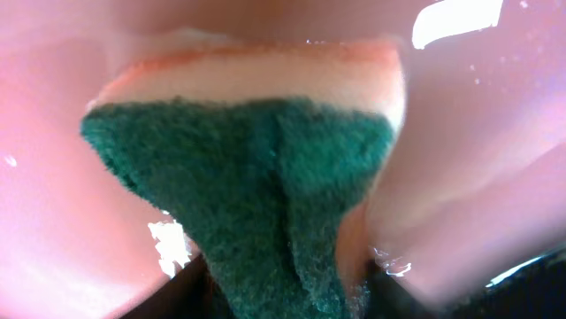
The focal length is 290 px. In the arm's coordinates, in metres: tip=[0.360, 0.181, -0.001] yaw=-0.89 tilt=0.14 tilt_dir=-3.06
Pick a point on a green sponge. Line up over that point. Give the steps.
Green sponge: at (258, 168)
Going straight down, the gripper lands at: (281, 262)
Gap right in the picture ≈ -0.003 m
Gap up in the picture ≈ 0.047 m
Picture right, in the arm's axes = (cos(yaw), sin(yaw)) = (cos(-0.89), sin(-0.89)) = (0.629, -0.777)
Picture up, in the arm's axes = (-sin(yaw), cos(yaw)) = (0.777, 0.629)
Move = gap right × picture right + gap up × picture up = -0.003 × (0.629, -0.777) + 0.047 × (0.777, 0.629) = (0.035, 0.032) m
Target = tip + move = (0.360, 0.181) + (0.035, 0.032) = (0.395, 0.213) m
Distance to move = √(0.035² + 0.032²) = 0.047 m
Lined up before moving (within 0.02 m)? 0.047 ≥ 0.02, so no
